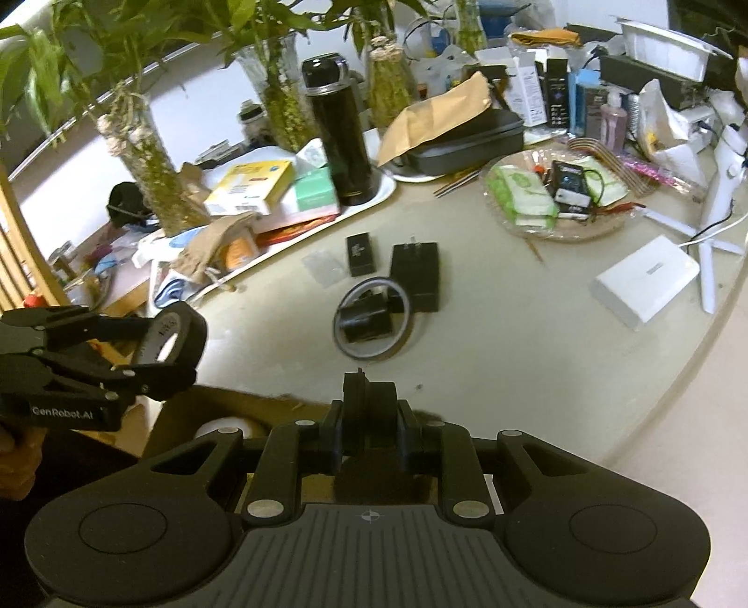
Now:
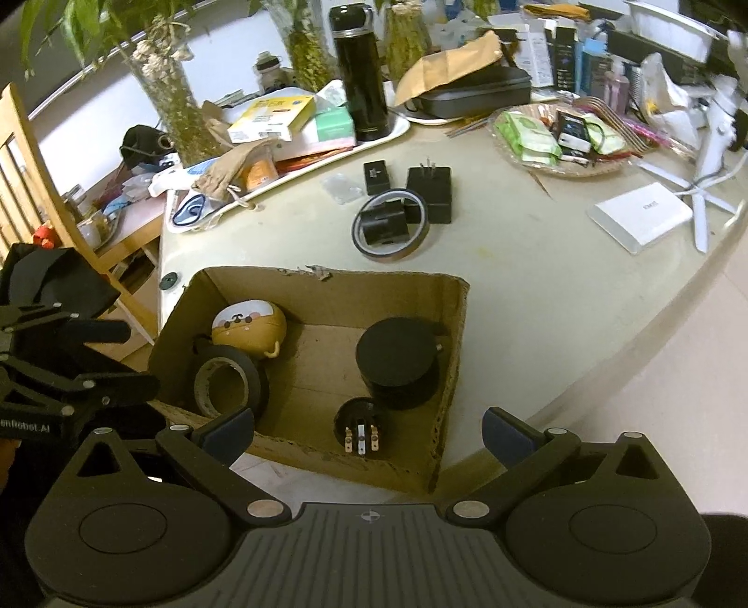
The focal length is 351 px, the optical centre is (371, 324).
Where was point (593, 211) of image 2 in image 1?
[593, 285]
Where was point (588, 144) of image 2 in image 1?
[587, 198]
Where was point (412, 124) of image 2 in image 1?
[398, 183]
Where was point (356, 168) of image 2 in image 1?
[338, 242]
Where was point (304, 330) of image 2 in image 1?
hidden
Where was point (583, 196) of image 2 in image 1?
[582, 262]
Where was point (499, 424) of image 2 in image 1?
on the gripper
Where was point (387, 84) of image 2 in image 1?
[372, 134]
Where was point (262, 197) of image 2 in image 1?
[241, 277]
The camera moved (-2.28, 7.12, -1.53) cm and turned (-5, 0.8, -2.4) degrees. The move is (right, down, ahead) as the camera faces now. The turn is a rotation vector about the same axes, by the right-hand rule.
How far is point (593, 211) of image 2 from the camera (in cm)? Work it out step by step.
Match in image 1: (593, 285)
Lens distortion: too large to triangulate
Depth by eye ≈ 34.1 cm
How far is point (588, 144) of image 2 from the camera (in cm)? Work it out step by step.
Match in image 1: (587, 198)
Lens distortion: too large to triangulate
Depth by eye ≈ 38.4 cm
